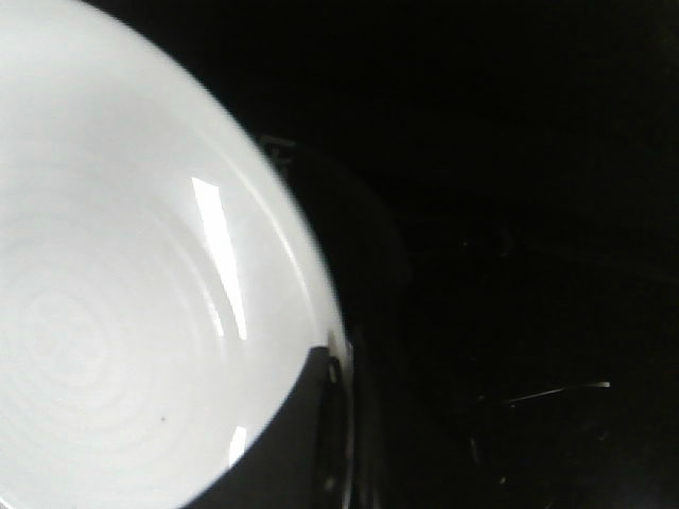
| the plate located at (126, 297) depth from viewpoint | 142 millimeters |
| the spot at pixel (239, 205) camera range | 132 millimeters |
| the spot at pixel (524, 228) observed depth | 171 millimeters |
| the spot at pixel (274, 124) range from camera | 187 millimeters |
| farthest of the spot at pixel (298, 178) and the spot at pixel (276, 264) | The spot at pixel (298, 178) |
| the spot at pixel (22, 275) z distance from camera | 146 millimeters |
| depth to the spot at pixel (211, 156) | 131 millimeters |
